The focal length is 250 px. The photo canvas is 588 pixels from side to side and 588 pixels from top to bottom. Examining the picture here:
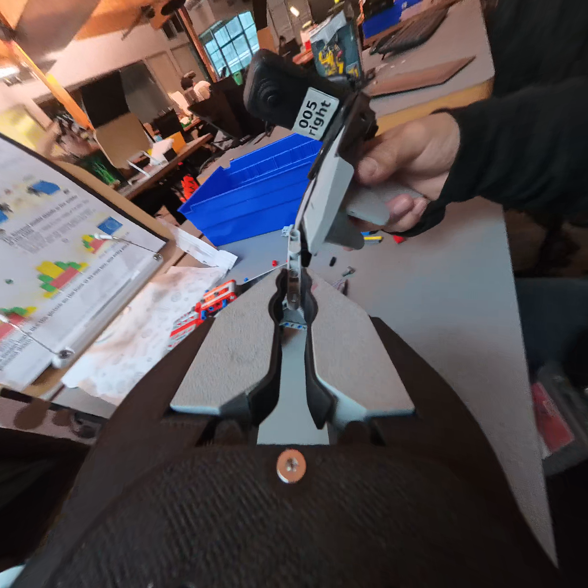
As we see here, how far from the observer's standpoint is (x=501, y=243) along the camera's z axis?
258 millimetres

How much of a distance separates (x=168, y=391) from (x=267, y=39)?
397.1cm

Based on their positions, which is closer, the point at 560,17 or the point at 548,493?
the point at 548,493

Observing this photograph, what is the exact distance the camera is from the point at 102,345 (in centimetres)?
41.0

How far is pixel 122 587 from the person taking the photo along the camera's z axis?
37 mm

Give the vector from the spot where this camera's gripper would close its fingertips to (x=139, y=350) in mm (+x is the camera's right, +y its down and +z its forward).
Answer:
(-224, 98, 207)

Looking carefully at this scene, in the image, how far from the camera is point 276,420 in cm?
22.7

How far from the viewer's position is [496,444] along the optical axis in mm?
158

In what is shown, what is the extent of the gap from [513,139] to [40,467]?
58.3cm

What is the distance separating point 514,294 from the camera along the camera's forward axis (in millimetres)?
217

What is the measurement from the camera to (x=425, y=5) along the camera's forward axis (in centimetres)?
197.7

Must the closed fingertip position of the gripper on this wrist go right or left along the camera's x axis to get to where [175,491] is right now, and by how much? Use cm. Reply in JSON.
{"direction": "left", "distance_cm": 2.2}

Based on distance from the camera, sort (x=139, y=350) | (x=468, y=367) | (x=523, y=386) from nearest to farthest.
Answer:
(x=523, y=386) → (x=468, y=367) → (x=139, y=350)

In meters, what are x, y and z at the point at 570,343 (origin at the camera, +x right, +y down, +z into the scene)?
(0.287, 0.052, 0.256)

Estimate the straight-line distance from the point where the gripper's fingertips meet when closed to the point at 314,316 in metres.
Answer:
0.06

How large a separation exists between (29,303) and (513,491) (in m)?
0.52

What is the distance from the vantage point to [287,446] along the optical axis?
0.05 metres

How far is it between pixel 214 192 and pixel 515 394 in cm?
60.9

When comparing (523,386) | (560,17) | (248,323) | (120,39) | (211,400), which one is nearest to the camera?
(211,400)

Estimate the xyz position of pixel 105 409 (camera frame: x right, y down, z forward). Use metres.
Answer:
(-0.253, 0.155, 0.331)

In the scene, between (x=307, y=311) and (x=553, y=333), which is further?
(x=553, y=333)

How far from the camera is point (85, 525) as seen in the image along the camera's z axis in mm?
45

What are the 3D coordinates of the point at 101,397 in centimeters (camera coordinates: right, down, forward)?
(-26.1, 14.1, 33.4)

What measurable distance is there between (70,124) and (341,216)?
2.59m

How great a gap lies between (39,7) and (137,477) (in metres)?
7.17

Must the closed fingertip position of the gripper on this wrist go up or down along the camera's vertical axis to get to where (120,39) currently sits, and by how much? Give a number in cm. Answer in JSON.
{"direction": "up", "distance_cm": 512.1}

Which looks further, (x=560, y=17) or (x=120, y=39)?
(x=120, y=39)
